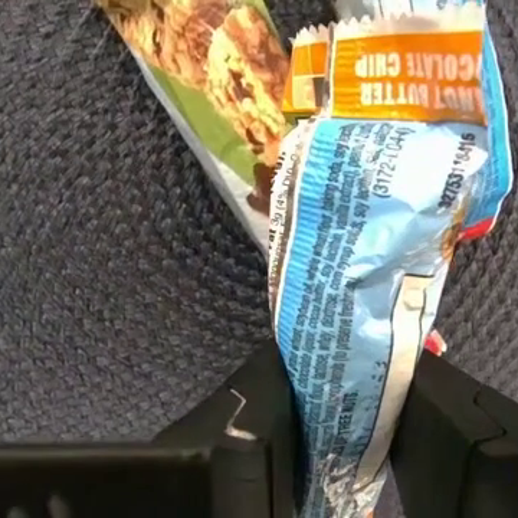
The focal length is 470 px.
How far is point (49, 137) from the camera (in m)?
0.11
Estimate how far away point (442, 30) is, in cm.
6.4
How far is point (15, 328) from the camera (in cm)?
11.9
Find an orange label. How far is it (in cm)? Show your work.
Pixel: (405, 78)
Endpoints: (331, 78), (479, 78)
Size in the image = 479 − 331 = 148 px
Real size ≈ 2.1 cm
Depth = focal length × real size / size in the image = 470 × 2.1 / 148 = 6.7 cm
